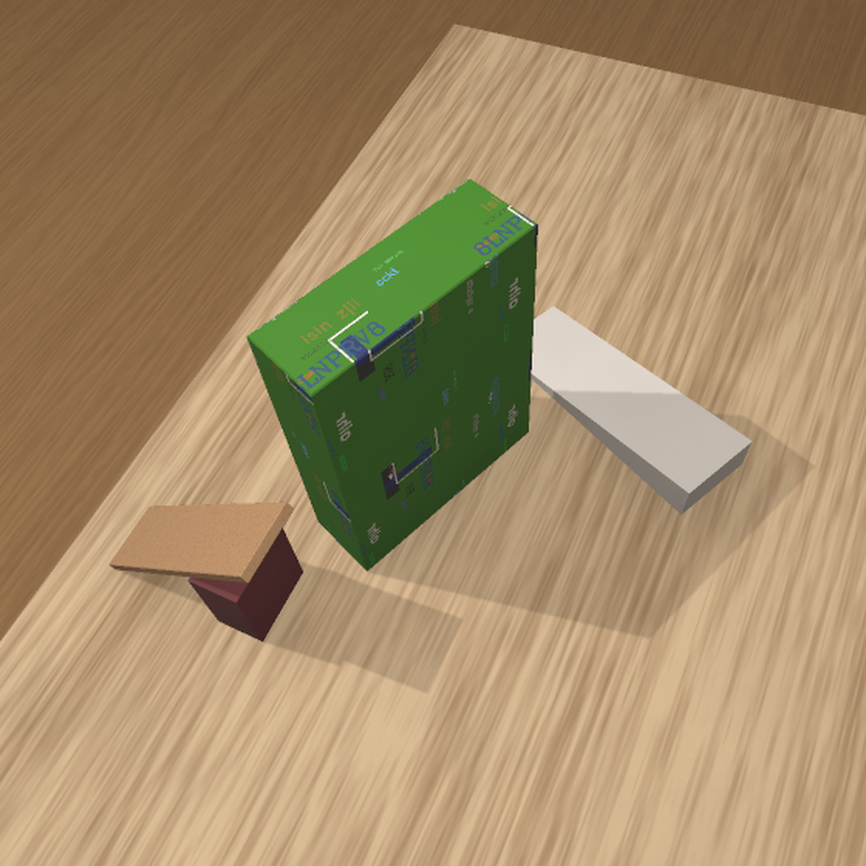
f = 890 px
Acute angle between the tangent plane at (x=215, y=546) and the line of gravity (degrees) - 51°
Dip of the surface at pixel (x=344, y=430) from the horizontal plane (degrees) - 90°
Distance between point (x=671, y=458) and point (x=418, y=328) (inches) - 8.6 inches
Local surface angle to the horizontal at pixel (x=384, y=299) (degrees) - 0°
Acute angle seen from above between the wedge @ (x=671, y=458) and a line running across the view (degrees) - 51°
